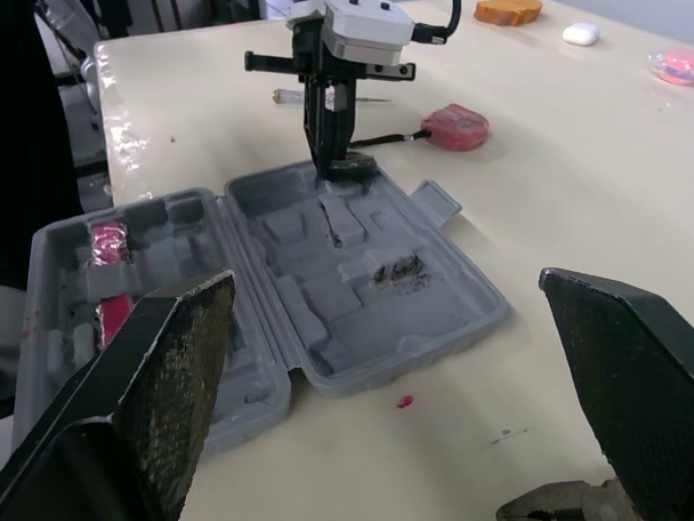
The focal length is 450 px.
From where the picture was taken, the spot at pixel (425, 481) is about 20.2 cm away.
The distance between the camera and the red tape measure near (456, 127) comes out to 39.3 cm.
From the viewpoint of this photo, the spot at pixel (503, 168) is 37.4 cm away.
Ranking the spot at pixel (98, 278) and the spot at pixel (184, 475) by depth, the farther comes out as the spot at pixel (98, 278).
Taking depth into account, the red tape measure near (456, 127) and the spot at pixel (503, 168) are 5.7 cm apart.
In camera coordinates, the spot at pixel (574, 13) has a depth of 70.1 cm.
Judging by eye, the spot at pixel (433, 167) is 37.7 cm from the camera.
Taking depth into account, the spot at pixel (525, 419) and the spot at pixel (98, 278) are 25.4 cm apart.
